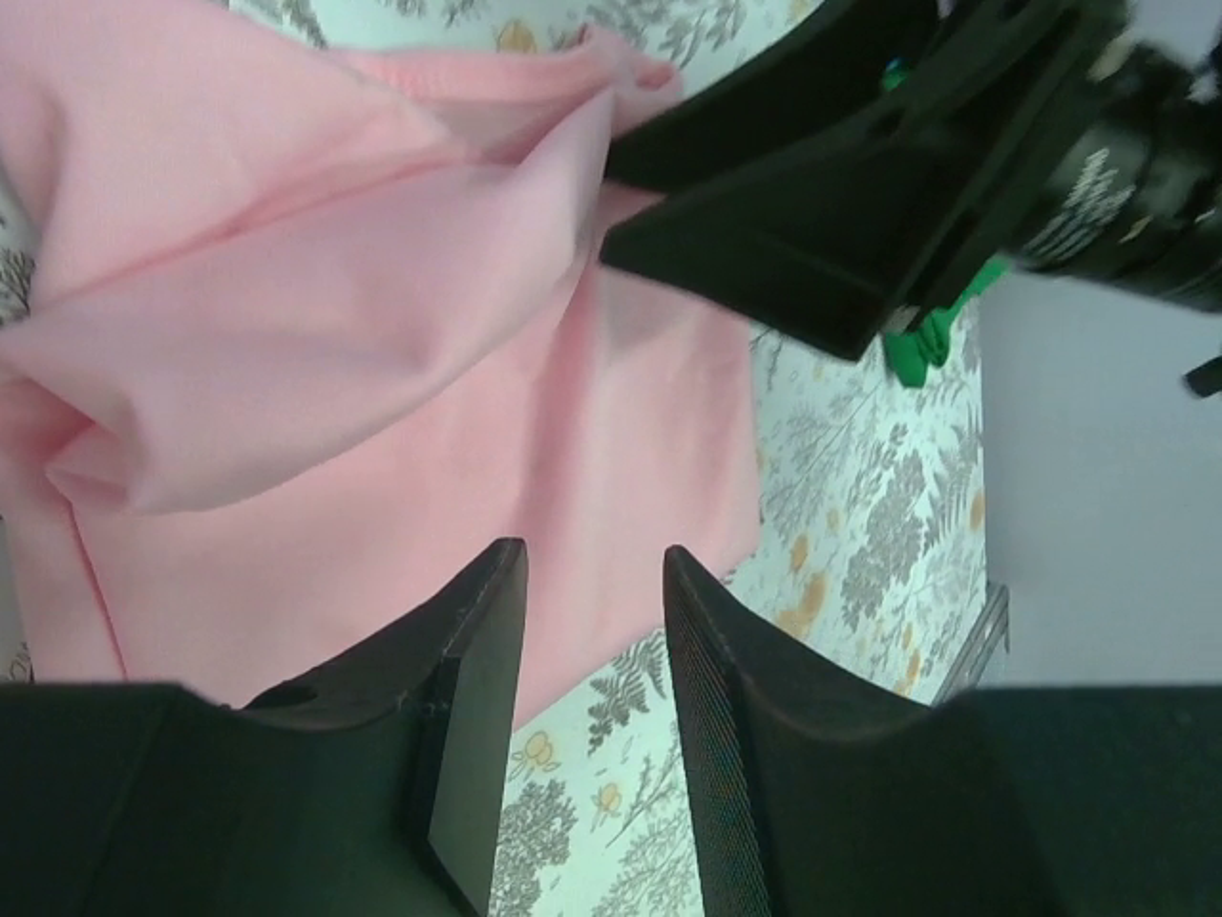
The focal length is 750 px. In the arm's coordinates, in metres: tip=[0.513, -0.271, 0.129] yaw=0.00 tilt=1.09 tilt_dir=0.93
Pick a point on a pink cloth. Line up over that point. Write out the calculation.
Pink cloth: pixel (329, 352)
Spot straight below the gripper: (348, 509)
Error right in the image ~ -0.021 m
Error up in the image ~ 0.041 m
Image right, in the arm's axes = (cos(yaw), sin(yaw)) = (cos(0.00), sin(0.00)) = (1.000, 0.000)
Image up, in the arm's axes = (-sin(yaw), cos(yaw)) = (0.000, 1.000)
Move = error right * image right + error up * image up = -0.021 * (1.000, 0.000) + 0.041 * (0.000, 1.000) = (-0.021, 0.041) m
New position = tip + move = (0.513, -0.271) + (-0.021, 0.041) = (0.492, -0.230) m
Length of the move = sqrt((-0.021)**2 + 0.041**2) = 0.046 m
Lined up already (within 0.02 m)? 0.046 >= 0.02, so no
